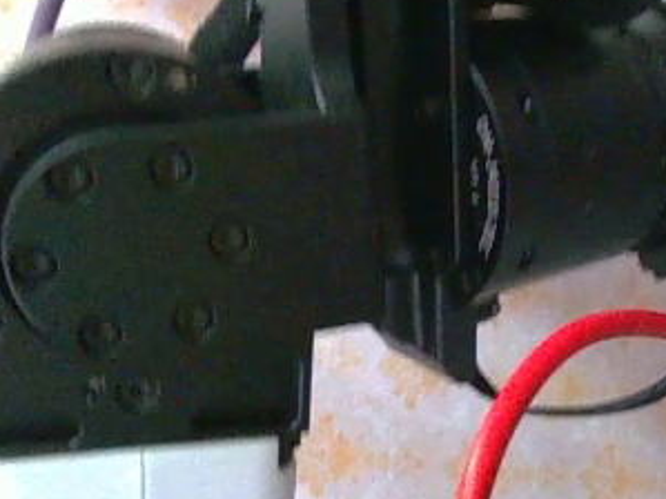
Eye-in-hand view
In this image, the depth of the point at (x=87, y=337) is roughly 5.4 inches.
The z-distance from the camera to the point at (x=410, y=386) is 25.4 inches.
The camera is separated from the point at (x=368, y=212) by 5.5 inches.
The camera sees the point at (x=210, y=190) at a depth of 5.2 inches.
From where the picture was taken, the point at (x=243, y=495) is about 6.0 inches away.
In camera coordinates, the point at (x=310, y=192) has a depth of 5.3 inches.
Seen from the camera, the point at (x=25, y=255) lies at a depth of 5.2 inches.
